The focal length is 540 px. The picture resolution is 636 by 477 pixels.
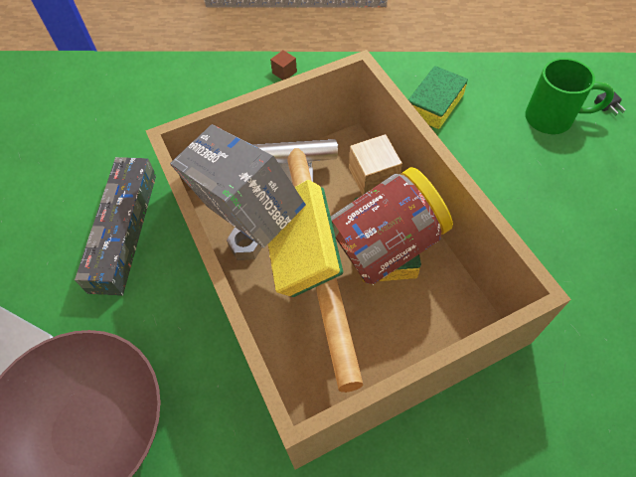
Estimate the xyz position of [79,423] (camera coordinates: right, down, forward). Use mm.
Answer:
(-257, 200, 579)

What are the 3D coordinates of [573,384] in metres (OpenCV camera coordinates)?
(0.281, 0.160, 0.590)

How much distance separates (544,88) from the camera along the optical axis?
72.8 cm

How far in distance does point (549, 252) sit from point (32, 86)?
809mm

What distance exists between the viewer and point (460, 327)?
0.624 m

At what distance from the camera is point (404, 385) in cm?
47.5

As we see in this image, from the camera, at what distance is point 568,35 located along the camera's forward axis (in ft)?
7.159

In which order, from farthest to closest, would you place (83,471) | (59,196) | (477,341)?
1. (59,196)
2. (83,471)
3. (477,341)

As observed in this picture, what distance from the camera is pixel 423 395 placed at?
21.84 inches

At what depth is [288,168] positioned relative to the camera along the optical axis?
0.716m

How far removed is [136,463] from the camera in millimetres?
530

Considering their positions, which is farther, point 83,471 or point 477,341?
point 83,471

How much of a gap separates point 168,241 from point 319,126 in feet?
0.858

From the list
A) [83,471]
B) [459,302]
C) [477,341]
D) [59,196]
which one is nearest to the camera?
[477,341]

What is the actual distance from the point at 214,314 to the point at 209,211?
0.489 ft

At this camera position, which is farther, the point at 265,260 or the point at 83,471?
the point at 265,260

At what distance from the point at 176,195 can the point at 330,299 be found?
203mm

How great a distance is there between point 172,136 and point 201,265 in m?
0.163

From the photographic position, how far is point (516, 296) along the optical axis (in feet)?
1.892

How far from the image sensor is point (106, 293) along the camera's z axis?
0.657m

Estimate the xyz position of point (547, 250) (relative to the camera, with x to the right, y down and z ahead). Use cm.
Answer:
(28.9, 1.6, 67.6)

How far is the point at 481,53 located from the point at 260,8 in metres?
1.696

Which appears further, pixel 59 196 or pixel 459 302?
pixel 59 196
